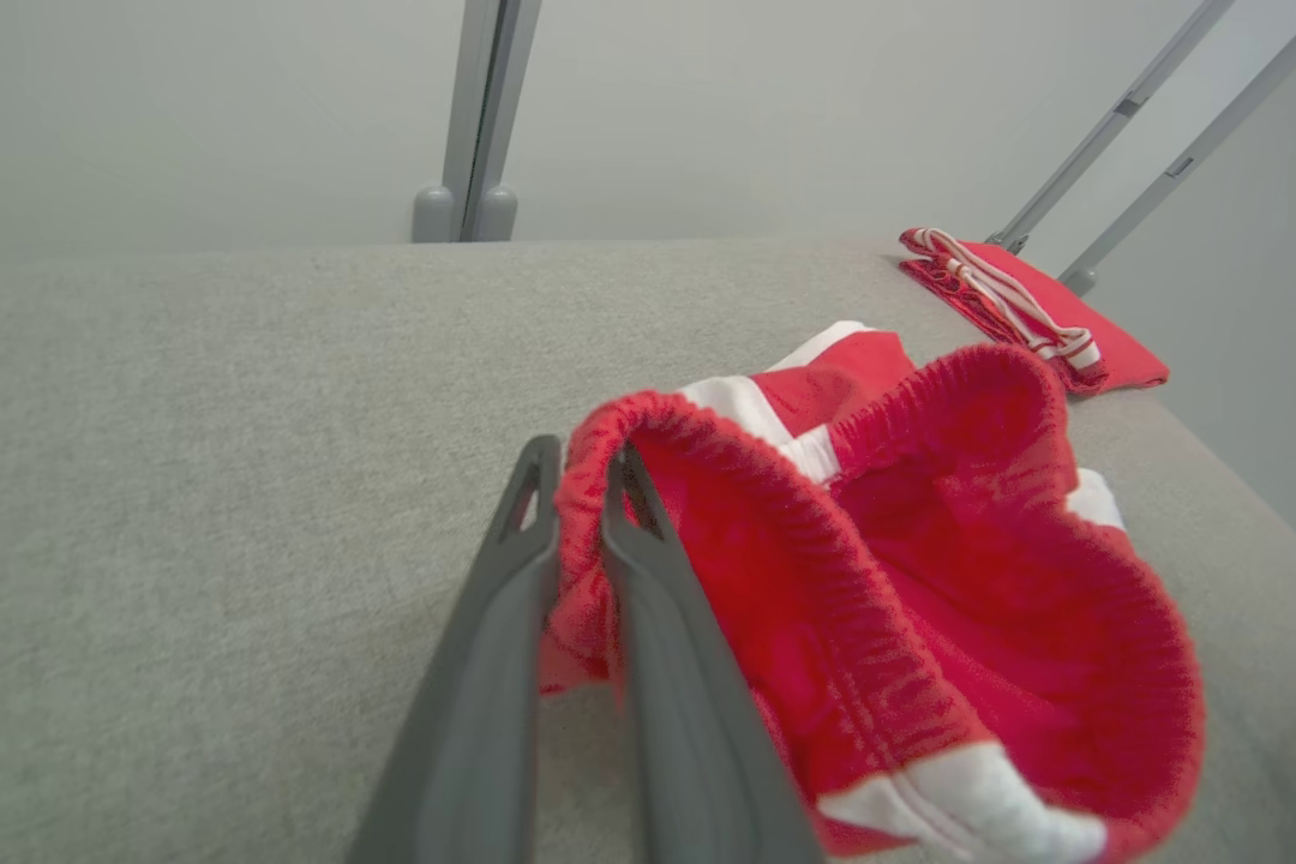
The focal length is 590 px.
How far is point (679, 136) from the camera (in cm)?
67.6
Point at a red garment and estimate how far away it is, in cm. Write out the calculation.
Position in the image: (1005, 295)
Edges: (907, 230), (1139, 387)
Apparent size = √((1139 - 907)² + (387 - 230)²) = 280 px
Real size ≈ 21.3 cm
Distance = focal length · real size / apparent size = 590 · 21.3 / 280 = 44.9 cm
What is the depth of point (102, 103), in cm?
41.9
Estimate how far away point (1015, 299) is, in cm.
42.8
